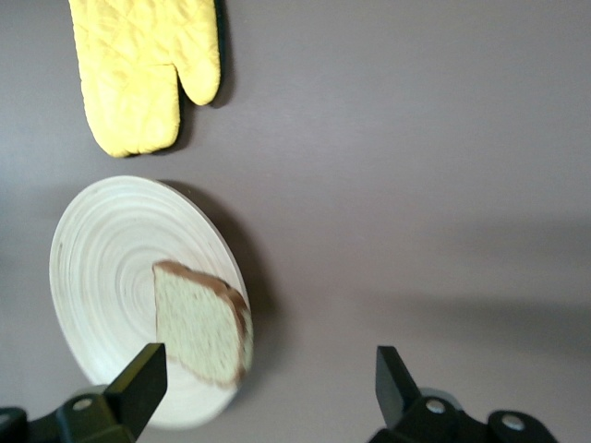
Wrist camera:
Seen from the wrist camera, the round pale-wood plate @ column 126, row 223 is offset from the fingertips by 183 mm to the left.
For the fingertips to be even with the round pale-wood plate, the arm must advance 248 mm.
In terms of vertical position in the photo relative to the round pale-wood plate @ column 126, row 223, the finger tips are further down.
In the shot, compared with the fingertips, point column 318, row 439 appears lower.
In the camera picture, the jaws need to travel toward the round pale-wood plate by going up.
